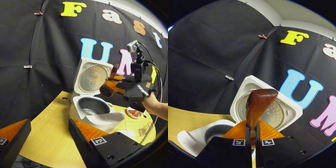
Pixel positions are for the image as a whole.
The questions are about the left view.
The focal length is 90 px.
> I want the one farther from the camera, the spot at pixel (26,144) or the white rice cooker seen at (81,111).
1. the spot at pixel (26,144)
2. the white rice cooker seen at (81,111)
2
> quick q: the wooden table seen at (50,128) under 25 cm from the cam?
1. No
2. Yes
1
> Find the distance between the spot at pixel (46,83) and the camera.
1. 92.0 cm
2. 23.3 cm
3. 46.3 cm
1
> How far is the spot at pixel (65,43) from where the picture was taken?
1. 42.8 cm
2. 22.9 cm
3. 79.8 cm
3
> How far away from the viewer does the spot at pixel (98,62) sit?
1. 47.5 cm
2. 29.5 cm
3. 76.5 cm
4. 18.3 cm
1
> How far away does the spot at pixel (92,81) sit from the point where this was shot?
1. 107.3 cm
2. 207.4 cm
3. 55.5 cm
3
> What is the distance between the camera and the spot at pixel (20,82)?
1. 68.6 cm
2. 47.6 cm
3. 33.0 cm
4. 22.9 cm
1
